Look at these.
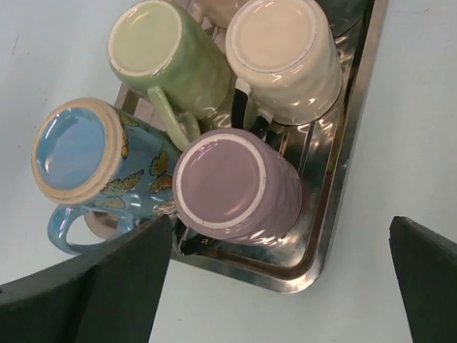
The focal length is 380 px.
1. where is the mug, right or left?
Left.
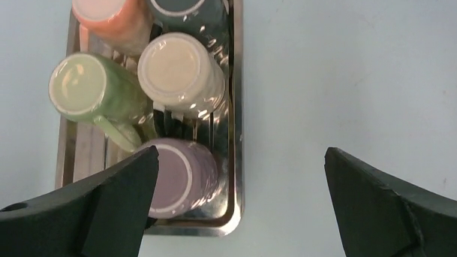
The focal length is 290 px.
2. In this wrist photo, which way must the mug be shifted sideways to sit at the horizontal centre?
Right.
